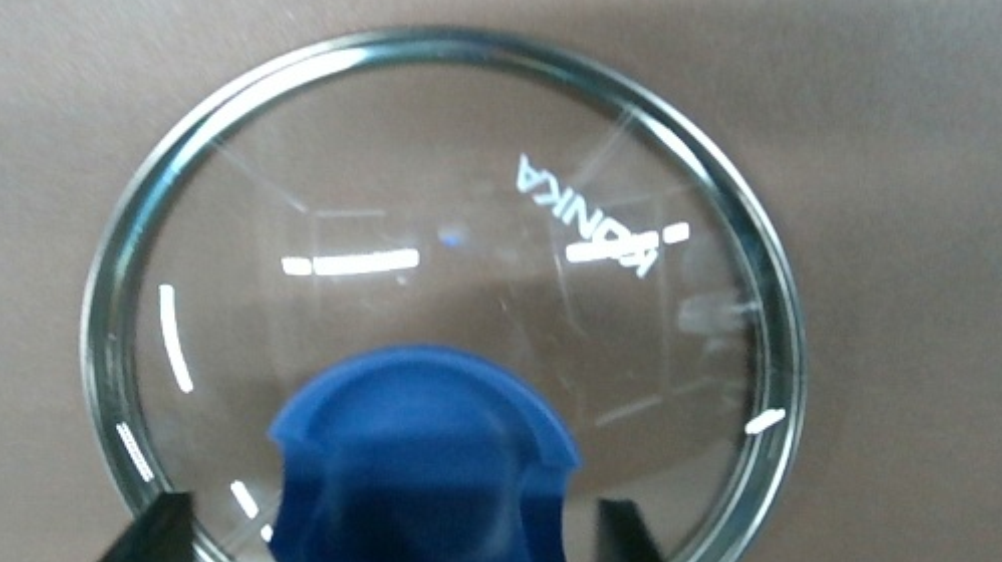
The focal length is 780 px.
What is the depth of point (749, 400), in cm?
19.2
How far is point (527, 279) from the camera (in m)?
0.19
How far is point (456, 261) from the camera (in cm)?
18.7
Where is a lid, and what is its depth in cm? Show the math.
Location: (434, 290)
Opposite edges: (83, 358), (802, 358)
Apparent span = 802 - 83 = 719 px
Real span: about 17.7 cm
Distance from the camera = focal length * real span / apparent span = 780 * 17.7 / 719 = 19.2 cm
